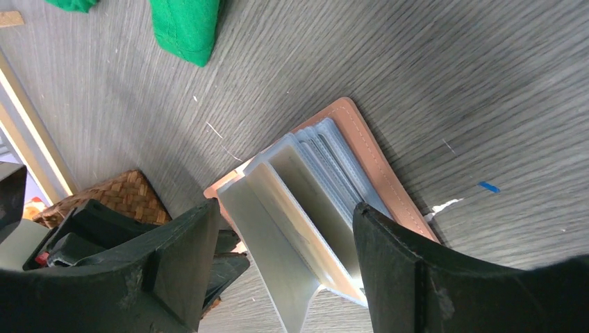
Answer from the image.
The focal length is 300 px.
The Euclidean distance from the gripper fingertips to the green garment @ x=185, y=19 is 104 millimeters.
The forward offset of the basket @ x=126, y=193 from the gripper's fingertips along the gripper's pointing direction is 95 millimeters.
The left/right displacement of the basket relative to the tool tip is 164 millimeters left.
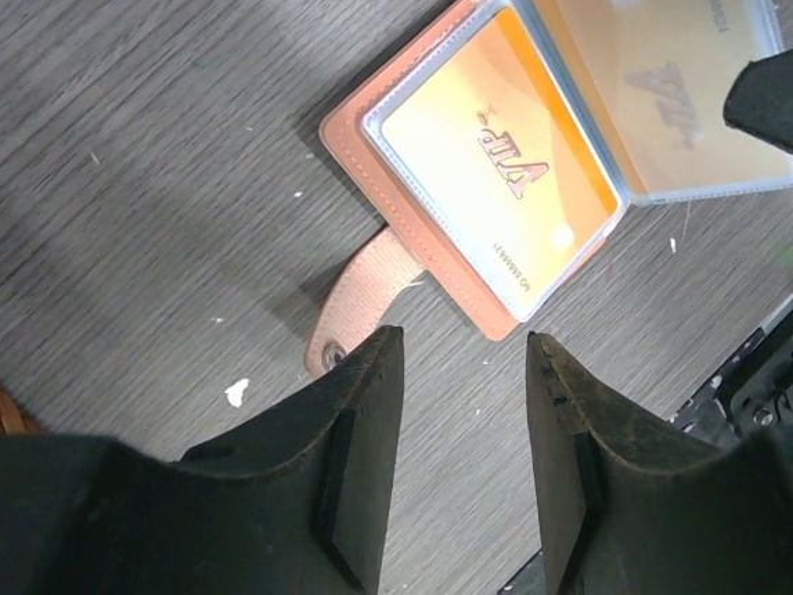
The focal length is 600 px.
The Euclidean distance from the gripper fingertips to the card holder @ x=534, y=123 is 77 millimeters.
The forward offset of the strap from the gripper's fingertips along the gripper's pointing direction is 42 millimeters.
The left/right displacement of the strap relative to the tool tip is 26 millimeters left.
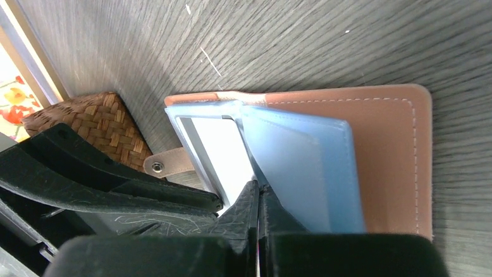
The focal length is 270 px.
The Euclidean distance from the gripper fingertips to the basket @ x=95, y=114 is 195 millimeters.
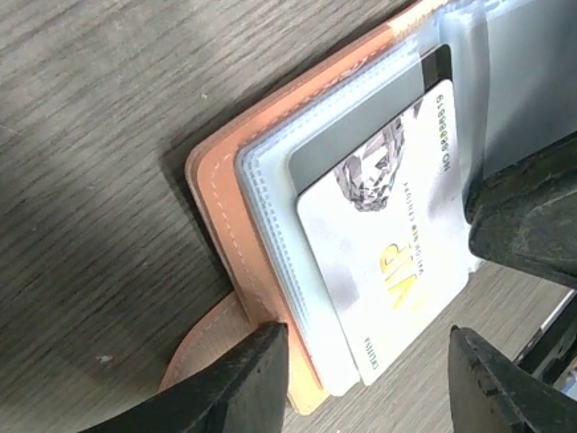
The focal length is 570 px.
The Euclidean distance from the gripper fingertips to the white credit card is 31 millimeters.
